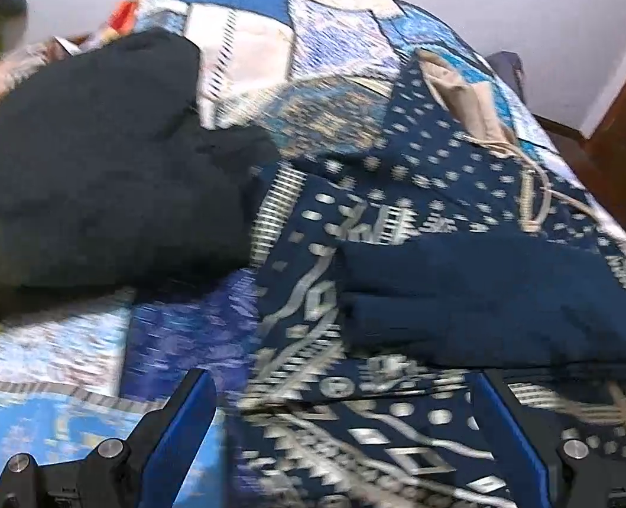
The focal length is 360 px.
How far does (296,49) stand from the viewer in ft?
1.593

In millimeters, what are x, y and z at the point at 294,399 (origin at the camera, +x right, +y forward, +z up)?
(-9, 154, -65)

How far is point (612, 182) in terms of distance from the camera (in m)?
1.517

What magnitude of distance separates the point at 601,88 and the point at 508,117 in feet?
5.889

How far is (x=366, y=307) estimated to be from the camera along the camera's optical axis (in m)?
0.188

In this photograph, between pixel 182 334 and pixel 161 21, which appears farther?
pixel 161 21

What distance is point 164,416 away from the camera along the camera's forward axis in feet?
0.271

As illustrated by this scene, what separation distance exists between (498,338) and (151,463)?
184 millimetres

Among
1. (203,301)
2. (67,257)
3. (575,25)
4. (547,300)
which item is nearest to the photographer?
(67,257)

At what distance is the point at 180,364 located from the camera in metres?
0.211

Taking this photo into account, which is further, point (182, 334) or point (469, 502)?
point (182, 334)

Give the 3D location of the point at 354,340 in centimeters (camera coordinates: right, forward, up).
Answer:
(2.1, 18.0, -4.4)

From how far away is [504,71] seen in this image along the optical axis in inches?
49.41

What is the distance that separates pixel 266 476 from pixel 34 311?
0.648ft

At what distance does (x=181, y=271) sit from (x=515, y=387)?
0.210 meters

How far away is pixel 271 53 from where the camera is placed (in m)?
0.463

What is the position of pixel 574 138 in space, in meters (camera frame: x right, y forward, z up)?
(1.613, 1.763, 0.764)

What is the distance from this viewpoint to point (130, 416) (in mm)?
180

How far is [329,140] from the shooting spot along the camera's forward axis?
0.336m

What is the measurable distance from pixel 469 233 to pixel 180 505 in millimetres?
246

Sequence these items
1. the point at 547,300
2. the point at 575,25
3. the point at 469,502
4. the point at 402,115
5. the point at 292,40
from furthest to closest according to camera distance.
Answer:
the point at 575,25 → the point at 292,40 → the point at 402,115 → the point at 547,300 → the point at 469,502

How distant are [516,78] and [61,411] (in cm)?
171.9

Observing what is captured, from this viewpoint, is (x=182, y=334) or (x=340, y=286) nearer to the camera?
(x=340, y=286)
